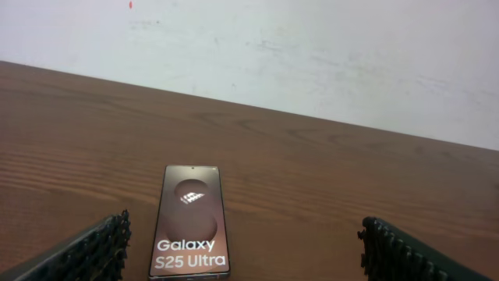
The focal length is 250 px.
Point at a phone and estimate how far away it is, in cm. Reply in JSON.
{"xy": [189, 256], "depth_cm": 24.8}
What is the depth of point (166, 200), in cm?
30.1
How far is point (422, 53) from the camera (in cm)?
59.8
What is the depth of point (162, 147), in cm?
40.3
